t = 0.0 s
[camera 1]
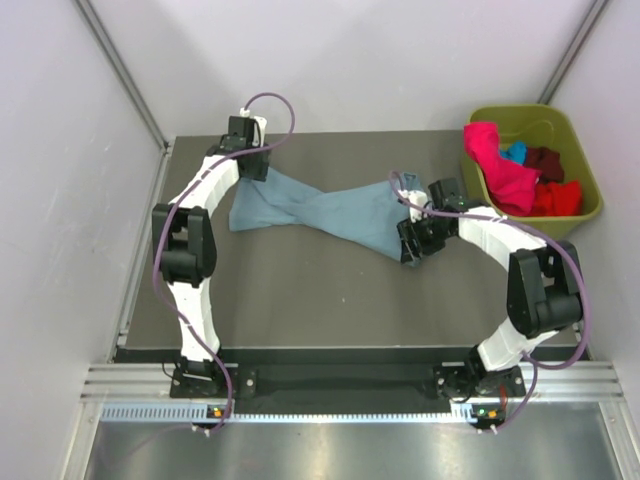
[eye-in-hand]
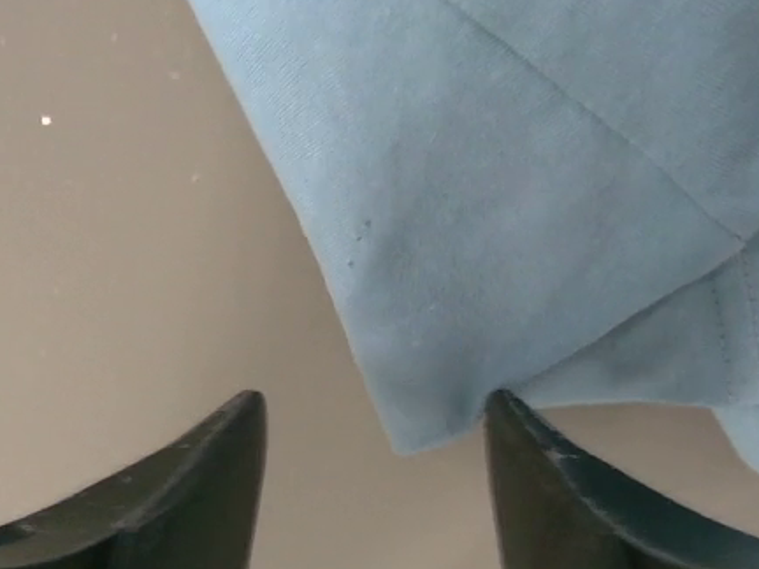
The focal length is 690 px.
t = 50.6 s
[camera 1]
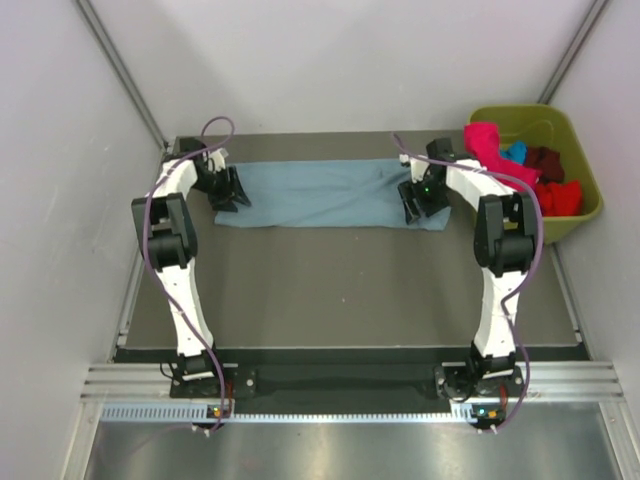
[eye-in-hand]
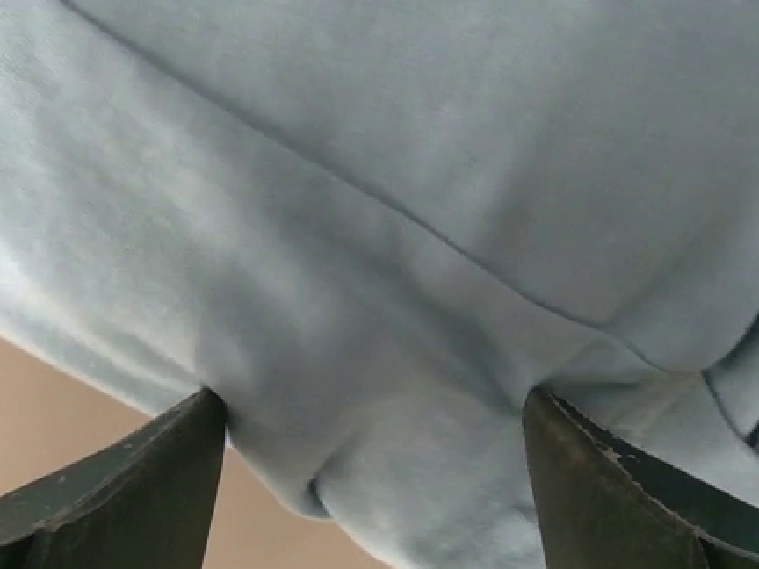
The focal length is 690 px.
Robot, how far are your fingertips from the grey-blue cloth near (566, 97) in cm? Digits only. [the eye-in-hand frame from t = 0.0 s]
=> 7.3
